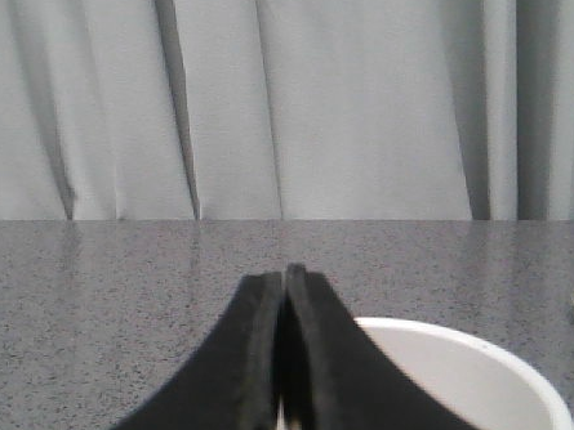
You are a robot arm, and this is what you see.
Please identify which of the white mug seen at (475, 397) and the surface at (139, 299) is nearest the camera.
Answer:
the white mug seen at (475, 397)
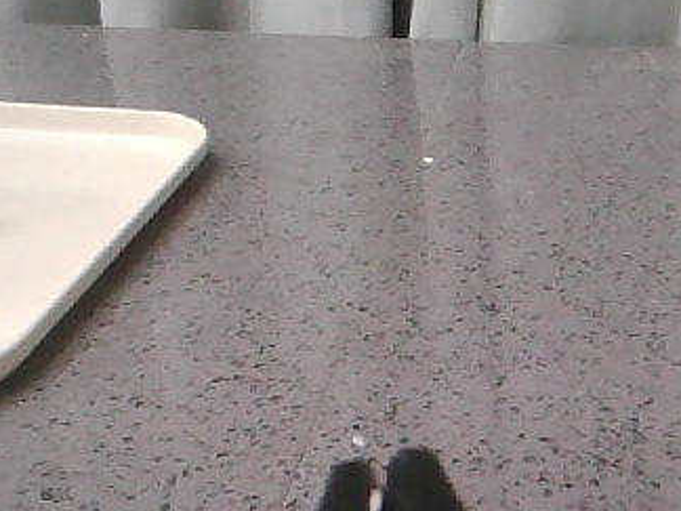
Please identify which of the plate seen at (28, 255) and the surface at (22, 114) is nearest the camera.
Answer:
the plate seen at (28, 255)
